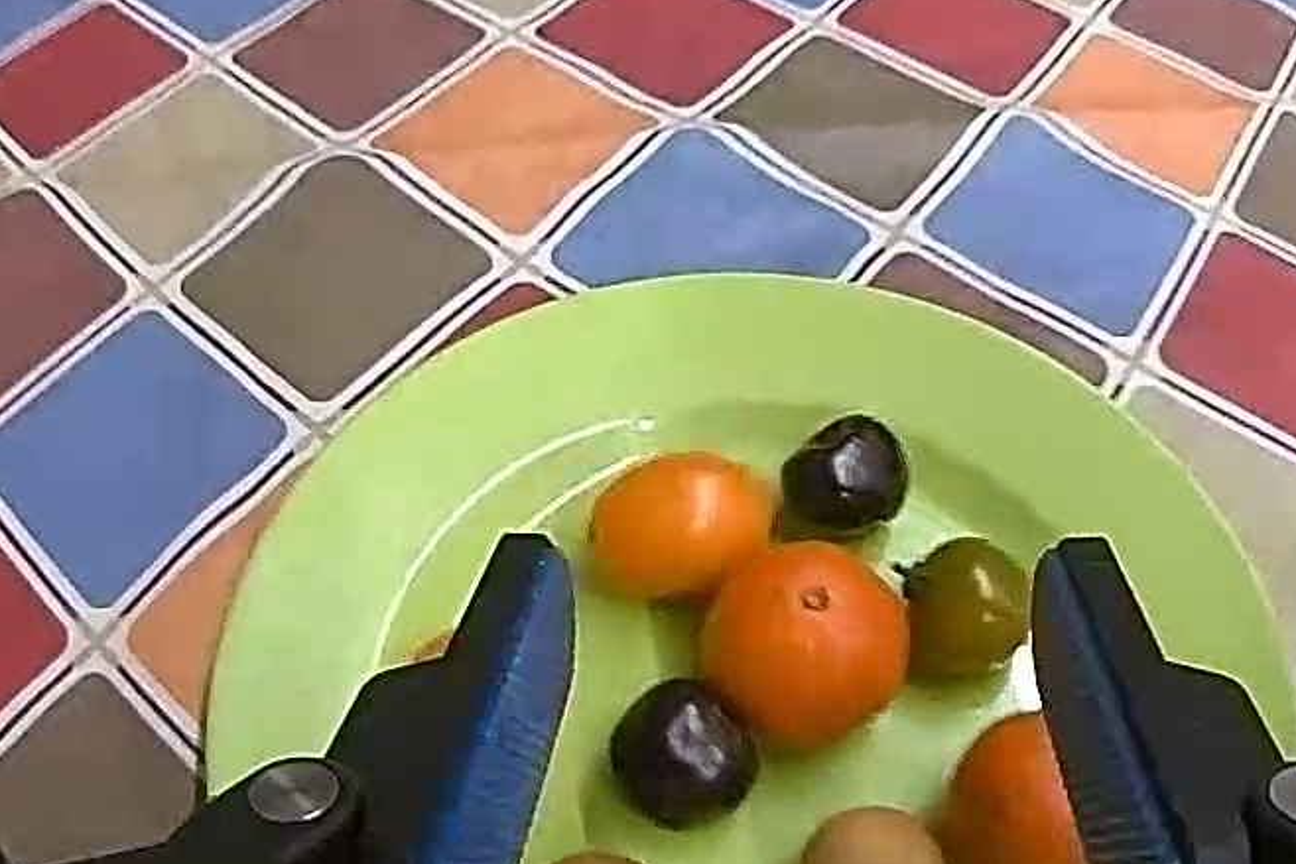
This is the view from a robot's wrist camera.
**Which direction, left or right in the image, do you nudge the smaller orange located at (680, 522) to move it farther from the green-brown tomato located at (970, 607)?**
Left.

**Trimming a strip off just one side edge, which side, left or right, would you crop to cut out the smaller orange located at (680, 522) but keep the green-brown tomato located at (970, 607)?**
Left.

